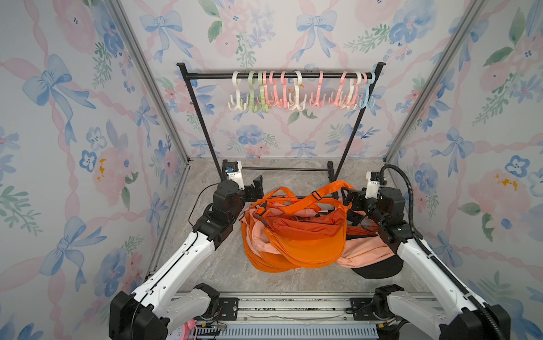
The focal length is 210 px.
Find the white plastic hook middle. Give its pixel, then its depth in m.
(297, 77), 0.666 m
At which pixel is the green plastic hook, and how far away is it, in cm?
(252, 76), 66.5 cm
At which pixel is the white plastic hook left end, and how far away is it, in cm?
(240, 104), 73.5 cm
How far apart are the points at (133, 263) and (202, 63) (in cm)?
83.5
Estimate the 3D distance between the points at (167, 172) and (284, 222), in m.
0.707
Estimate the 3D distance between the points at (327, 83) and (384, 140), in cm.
49.7
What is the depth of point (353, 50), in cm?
83.8
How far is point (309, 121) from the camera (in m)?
1.088
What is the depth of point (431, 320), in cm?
49.2
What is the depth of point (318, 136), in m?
1.158
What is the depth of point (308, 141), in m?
1.184
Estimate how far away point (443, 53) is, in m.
0.828
